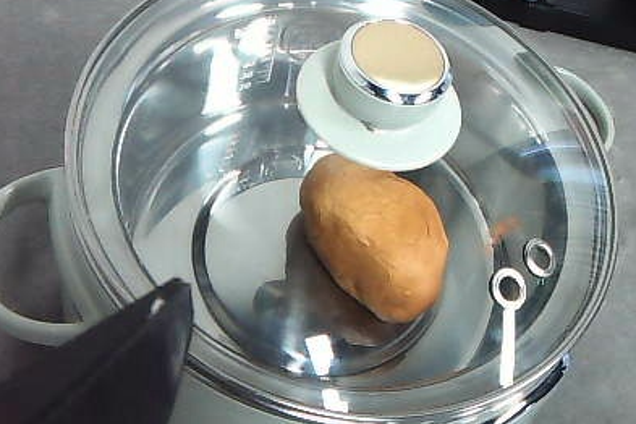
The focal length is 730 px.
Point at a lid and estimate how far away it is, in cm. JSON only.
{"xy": [193, 146], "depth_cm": 38.1}
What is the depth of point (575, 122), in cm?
38.2
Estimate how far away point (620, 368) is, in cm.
45.9
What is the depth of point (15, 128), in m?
0.441
